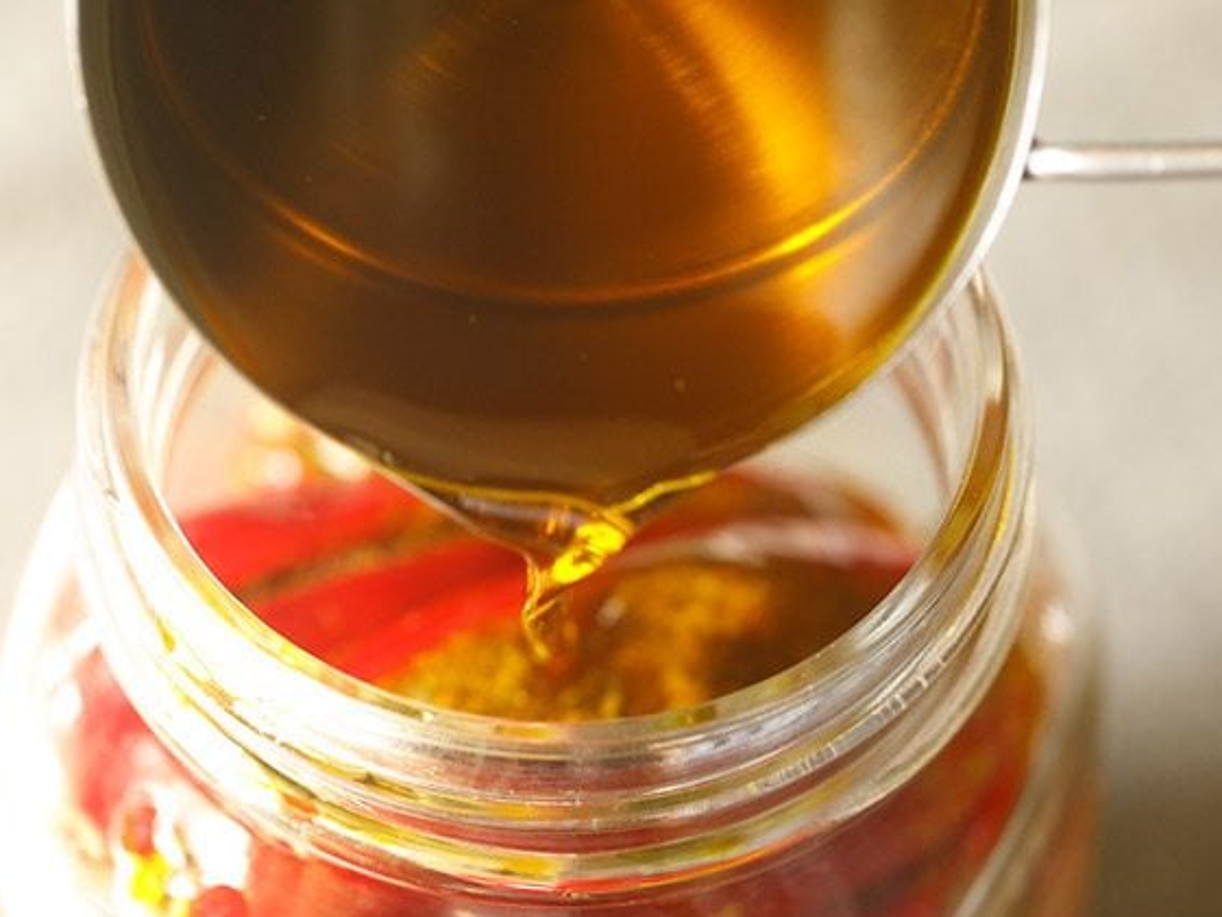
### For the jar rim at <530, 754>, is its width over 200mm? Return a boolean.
false

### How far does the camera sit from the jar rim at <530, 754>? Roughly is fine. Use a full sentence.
The jar rim at <530, 754> lies at roughly 292mm from the camera.

